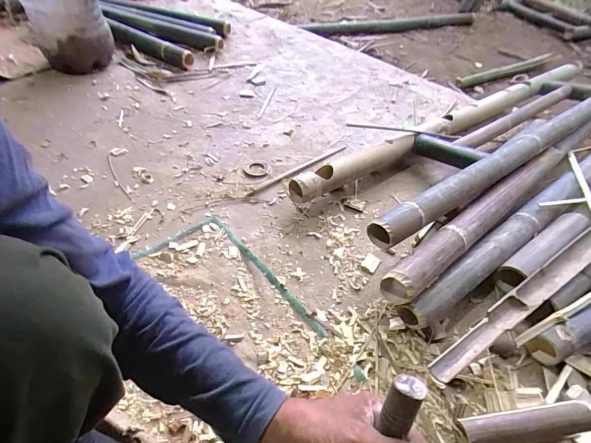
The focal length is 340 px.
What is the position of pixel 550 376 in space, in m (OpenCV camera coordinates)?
(0.442, 0.269, 0.585)

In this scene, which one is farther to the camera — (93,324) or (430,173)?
(430,173)

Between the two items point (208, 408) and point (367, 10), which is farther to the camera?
point (367, 10)

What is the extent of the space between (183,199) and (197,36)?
0.816 m

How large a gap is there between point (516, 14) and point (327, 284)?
2.522m

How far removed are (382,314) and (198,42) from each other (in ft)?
4.017

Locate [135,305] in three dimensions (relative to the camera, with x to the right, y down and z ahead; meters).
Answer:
(-0.153, 0.081, 0.317)

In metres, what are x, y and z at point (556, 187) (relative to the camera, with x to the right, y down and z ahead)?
(0.645, -0.082, 0.851)

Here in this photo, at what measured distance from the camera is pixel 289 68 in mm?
1287

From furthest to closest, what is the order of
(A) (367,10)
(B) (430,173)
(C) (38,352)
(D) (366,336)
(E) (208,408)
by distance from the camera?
(A) (367,10)
(B) (430,173)
(D) (366,336)
(E) (208,408)
(C) (38,352)

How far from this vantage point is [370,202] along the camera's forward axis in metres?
0.861

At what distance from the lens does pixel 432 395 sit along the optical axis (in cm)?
54.9

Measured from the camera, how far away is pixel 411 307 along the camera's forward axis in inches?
22.91

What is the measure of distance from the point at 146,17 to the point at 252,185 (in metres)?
1.099

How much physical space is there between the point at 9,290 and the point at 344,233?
67.4 cm

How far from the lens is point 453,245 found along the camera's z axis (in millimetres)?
638

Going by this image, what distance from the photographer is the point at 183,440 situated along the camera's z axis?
48.3 cm

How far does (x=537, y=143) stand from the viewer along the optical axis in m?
0.859

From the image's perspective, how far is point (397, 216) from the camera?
63.2 cm

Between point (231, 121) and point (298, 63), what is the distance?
434 mm

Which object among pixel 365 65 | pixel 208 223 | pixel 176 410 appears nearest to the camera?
pixel 176 410

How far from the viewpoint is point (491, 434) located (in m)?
0.488
